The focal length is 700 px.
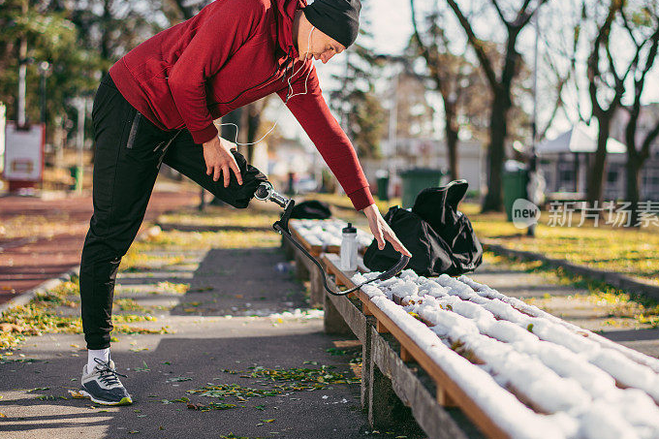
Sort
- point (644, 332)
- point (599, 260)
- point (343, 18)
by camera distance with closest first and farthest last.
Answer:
point (343, 18), point (644, 332), point (599, 260)

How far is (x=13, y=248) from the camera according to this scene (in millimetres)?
10540

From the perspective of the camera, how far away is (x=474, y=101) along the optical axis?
1979 inches

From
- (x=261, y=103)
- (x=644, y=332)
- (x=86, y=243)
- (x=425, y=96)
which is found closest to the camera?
(x=86, y=243)

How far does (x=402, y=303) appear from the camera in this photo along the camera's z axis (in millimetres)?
3335

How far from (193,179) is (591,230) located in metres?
15.4

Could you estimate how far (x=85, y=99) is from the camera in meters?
42.4

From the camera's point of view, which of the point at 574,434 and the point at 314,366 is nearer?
the point at 574,434

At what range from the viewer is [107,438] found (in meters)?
3.20

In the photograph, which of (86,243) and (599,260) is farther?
(599,260)

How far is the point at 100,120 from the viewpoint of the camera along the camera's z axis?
3.54 m

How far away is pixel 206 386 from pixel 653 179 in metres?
49.0

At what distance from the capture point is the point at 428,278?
4.31 metres

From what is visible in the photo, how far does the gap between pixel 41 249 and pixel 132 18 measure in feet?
111

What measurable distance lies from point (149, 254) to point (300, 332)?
527 cm

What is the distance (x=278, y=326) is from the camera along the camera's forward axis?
5823 mm

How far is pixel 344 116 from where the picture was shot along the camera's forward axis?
47.1 m

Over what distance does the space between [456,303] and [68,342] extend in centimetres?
307

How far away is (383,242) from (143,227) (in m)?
12.0

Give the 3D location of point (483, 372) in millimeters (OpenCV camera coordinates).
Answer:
(477, 475, 2169)

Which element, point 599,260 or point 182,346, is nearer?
point 182,346

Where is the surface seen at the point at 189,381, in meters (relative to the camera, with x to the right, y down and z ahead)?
(-0.83, 0.96, 4.18)

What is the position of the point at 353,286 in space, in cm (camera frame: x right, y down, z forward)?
(14, 39, 405)
